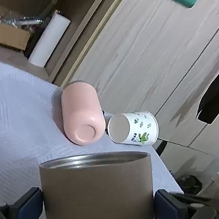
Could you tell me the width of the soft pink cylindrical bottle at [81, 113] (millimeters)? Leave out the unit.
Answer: 58
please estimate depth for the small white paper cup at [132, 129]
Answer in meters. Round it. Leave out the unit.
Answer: 0.41
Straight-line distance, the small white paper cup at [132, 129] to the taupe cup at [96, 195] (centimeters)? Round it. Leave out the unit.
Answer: 30
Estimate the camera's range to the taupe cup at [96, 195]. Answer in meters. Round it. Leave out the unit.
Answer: 0.12
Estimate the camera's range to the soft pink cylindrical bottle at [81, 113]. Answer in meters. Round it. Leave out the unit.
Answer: 0.32
